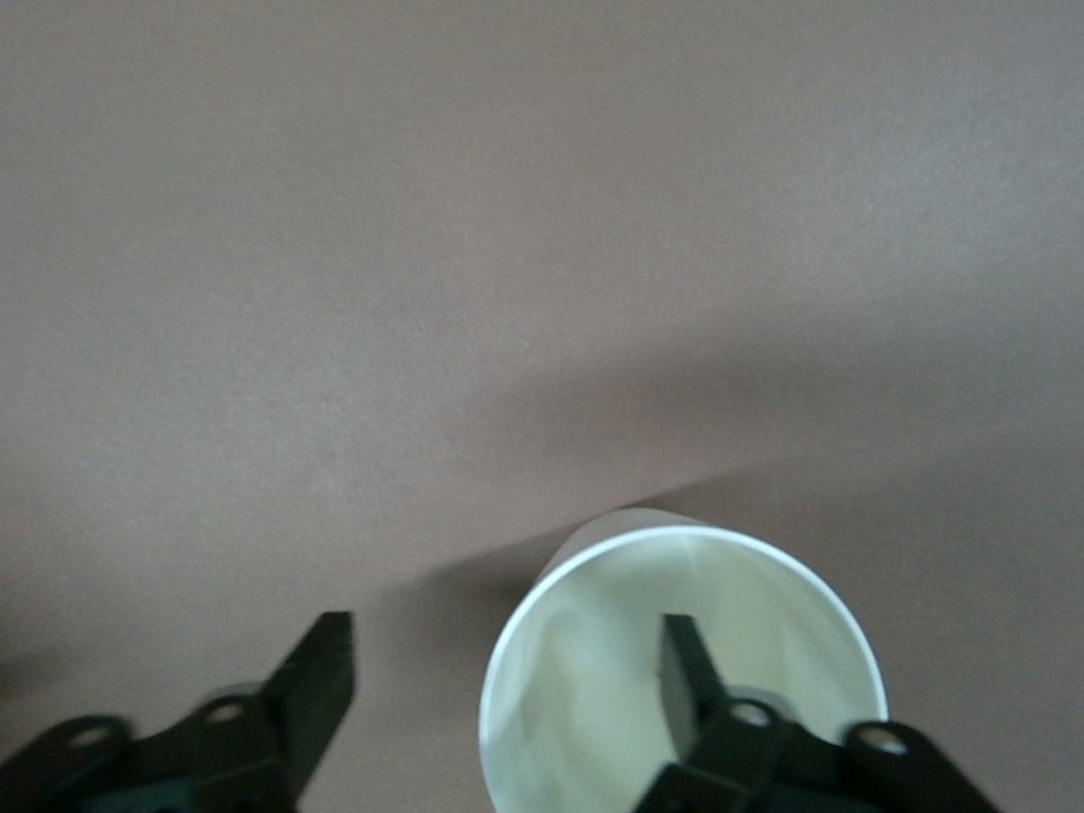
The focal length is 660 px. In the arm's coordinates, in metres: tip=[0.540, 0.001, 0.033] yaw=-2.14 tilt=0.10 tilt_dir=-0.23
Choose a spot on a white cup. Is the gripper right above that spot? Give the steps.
White cup: pixel (573, 737)
Spot straight below the gripper: (506, 662)
Gap right in the picture ≈ 0.017 m
Gap up in the picture ≈ -0.026 m
Picture right, in the arm's axes = (cos(yaw), sin(yaw)) = (cos(-2.14), sin(-2.14)) = (-0.539, -0.842)
Picture up, in the arm's axes = (-sin(yaw), cos(yaw)) = (0.842, -0.539)
Move = gap right × picture right + gap up × picture up = 0.017 × (-0.539, -0.842) + (-0.026) × (0.842, -0.539) = (-0.031, 0.000) m
Target = tip + move = (0.540, 0.001) + (-0.031, 0.000) = (0.509, 0.001) m
Distance to move = √((-0.031)² + 0.000²) = 0.031 m
Lined up (within 0.02 m)? 0.031 ≥ 0.02, so no
